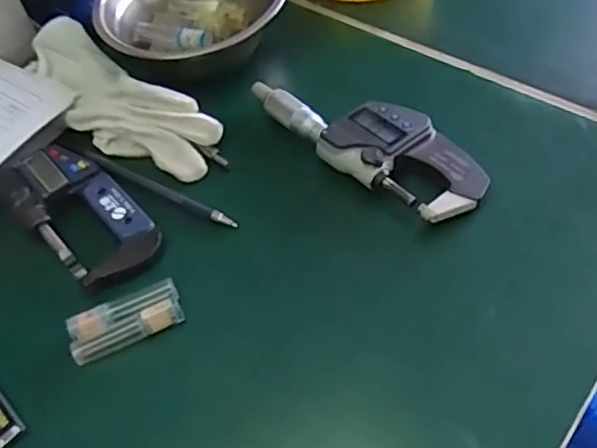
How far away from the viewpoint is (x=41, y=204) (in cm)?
36.9

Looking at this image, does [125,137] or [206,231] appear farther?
[125,137]

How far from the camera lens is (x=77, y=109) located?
1.339ft

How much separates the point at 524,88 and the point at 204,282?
23.4cm

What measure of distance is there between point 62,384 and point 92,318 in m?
0.035

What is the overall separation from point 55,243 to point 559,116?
0.305m

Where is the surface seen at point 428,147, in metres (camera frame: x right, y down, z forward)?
(0.075, -0.044, 0.361)

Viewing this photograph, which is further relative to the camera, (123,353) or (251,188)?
(251,188)

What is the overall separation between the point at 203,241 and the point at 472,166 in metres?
0.157

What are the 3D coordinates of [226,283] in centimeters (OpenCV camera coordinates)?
(-3.9, 3.2, 34.1)

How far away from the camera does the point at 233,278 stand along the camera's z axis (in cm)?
34.3

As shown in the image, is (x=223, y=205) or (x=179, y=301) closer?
(x=179, y=301)

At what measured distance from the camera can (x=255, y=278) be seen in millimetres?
343

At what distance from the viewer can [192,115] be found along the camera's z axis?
0.387m

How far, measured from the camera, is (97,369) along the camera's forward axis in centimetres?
32.0

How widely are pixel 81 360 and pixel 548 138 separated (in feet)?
0.941

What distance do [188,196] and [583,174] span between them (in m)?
0.228

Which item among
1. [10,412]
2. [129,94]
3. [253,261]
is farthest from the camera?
[129,94]

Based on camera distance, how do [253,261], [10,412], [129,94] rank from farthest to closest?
[129,94] > [253,261] > [10,412]

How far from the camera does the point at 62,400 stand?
12.26 inches

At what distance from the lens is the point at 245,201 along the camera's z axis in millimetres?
370

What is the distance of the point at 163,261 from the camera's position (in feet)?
1.143

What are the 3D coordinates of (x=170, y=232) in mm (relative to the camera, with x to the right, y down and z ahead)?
(-73, 5, 357)
